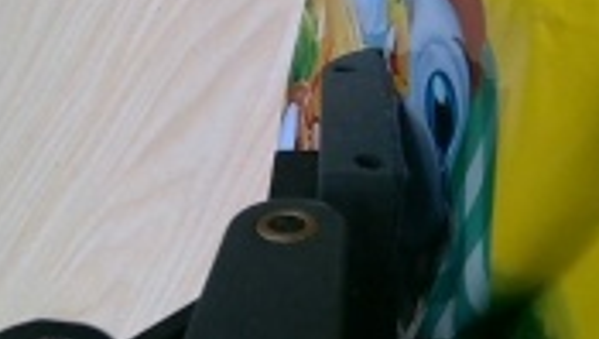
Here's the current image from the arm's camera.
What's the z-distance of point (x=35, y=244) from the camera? Roughly 261 millimeters
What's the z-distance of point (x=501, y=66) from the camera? Roughly 63 millimeters
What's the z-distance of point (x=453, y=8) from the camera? Roughly 75 millimeters
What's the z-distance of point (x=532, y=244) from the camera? Roughly 61 millimeters
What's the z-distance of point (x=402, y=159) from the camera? Roughly 84 millimeters
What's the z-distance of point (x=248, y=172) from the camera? Roughly 216 millimeters
